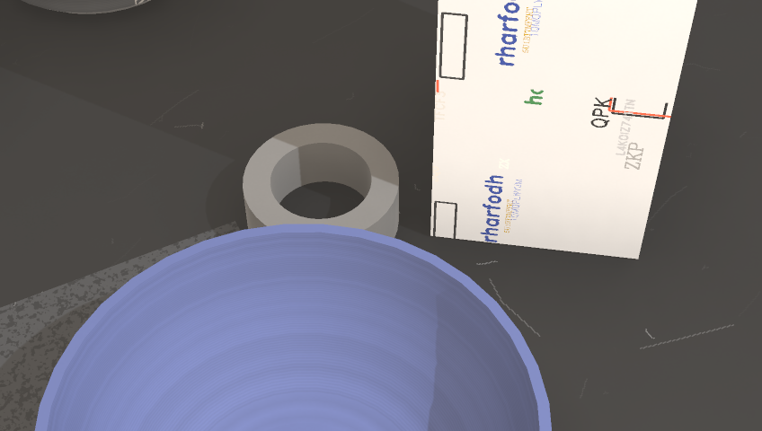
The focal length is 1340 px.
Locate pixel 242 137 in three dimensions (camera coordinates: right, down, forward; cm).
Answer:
(-4.8, -2.7, 46.0)

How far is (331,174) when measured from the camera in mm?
444

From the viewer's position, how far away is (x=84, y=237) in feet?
1.419

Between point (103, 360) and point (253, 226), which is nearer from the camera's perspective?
point (103, 360)

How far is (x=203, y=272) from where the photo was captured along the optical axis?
37.4 centimetres

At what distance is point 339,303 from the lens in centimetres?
38.5

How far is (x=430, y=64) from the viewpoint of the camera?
0.483 metres

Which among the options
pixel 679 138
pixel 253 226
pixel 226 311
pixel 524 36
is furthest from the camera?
pixel 679 138

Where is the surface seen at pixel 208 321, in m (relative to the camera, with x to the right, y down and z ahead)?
(-0.049, 0.030, 0.381)

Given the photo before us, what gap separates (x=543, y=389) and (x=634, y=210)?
8.8cm

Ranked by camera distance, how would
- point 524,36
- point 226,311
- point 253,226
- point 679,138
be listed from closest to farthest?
point 524,36
point 226,311
point 253,226
point 679,138

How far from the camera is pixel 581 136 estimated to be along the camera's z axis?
38.6cm

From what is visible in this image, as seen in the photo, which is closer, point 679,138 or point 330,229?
point 330,229

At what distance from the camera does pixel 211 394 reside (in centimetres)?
38.3

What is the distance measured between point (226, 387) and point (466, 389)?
0.228 ft

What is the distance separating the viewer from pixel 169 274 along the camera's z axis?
0.368m

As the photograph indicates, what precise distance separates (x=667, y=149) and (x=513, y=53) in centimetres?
11.1

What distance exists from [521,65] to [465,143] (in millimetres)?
36

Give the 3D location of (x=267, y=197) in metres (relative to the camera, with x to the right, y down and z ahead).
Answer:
(-0.035, -0.005, 0.418)

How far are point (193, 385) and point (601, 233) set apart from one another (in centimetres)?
13.4

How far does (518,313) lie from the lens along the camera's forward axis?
1.352ft

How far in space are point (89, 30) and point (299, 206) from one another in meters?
0.118
